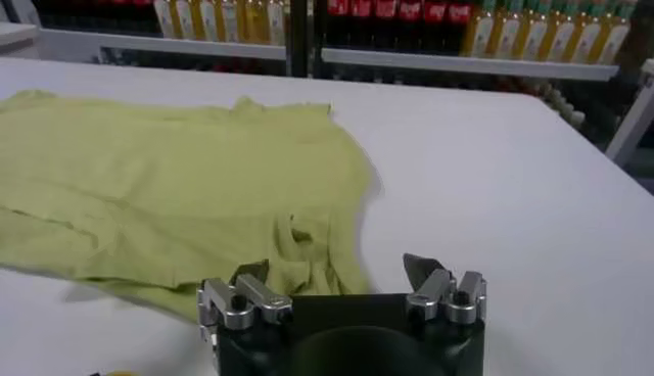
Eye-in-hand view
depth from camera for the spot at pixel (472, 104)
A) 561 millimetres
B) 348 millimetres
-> A)
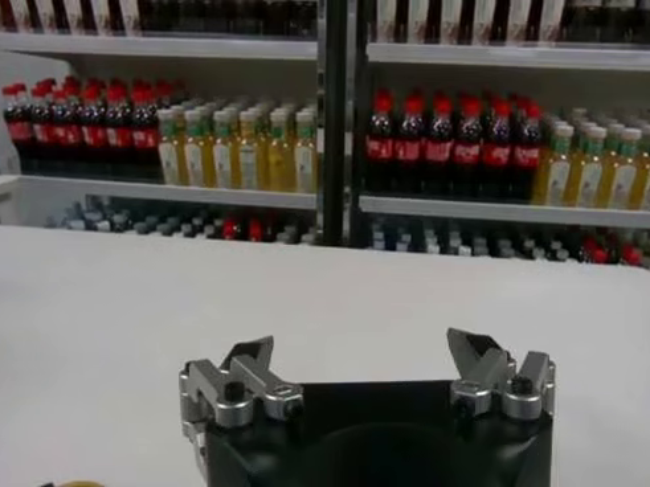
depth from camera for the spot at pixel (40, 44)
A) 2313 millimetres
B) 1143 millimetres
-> B)
